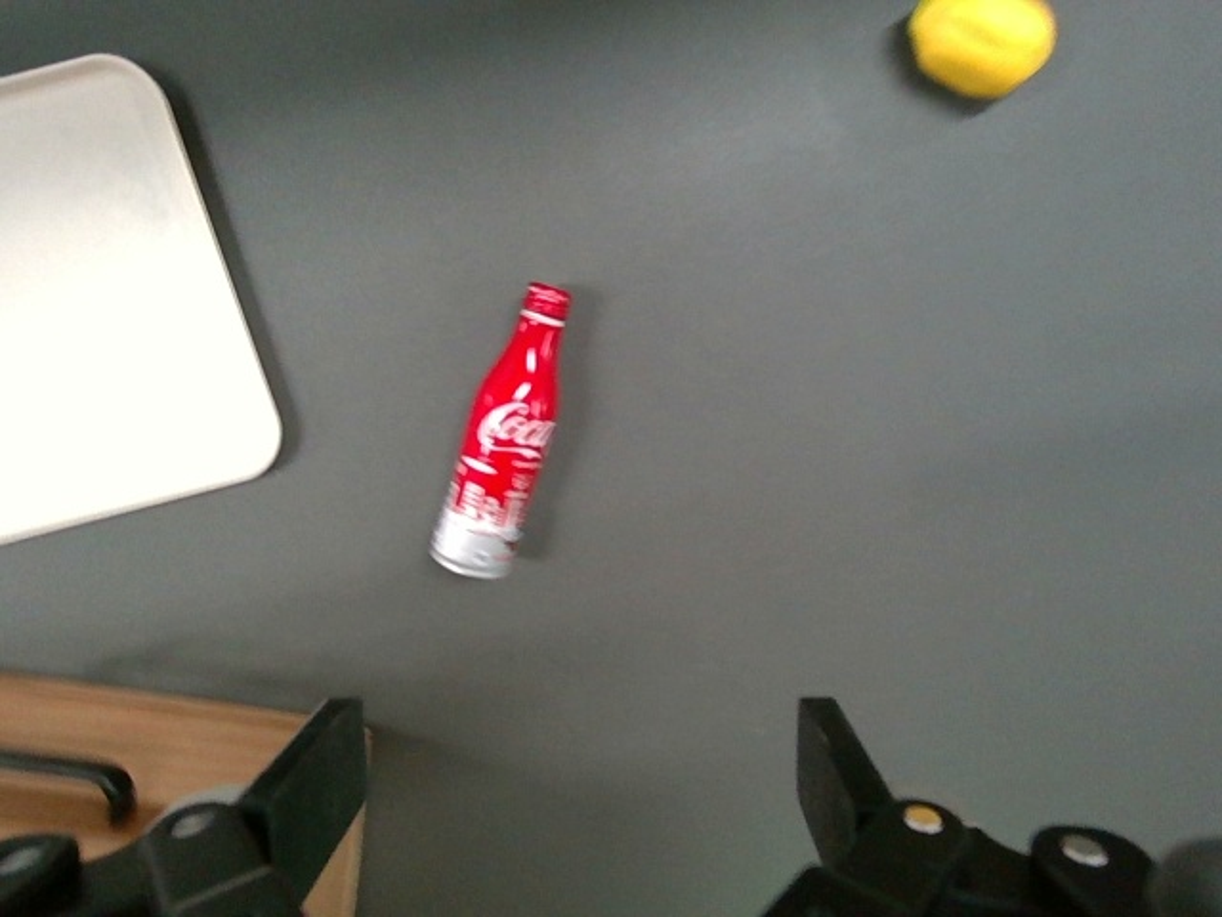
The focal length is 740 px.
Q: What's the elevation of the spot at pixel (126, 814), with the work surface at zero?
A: Its height is 0.137 meters.
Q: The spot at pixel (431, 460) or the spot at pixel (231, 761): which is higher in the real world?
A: It's the spot at pixel (231, 761).
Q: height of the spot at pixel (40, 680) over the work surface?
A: It's 0.020 meters up.
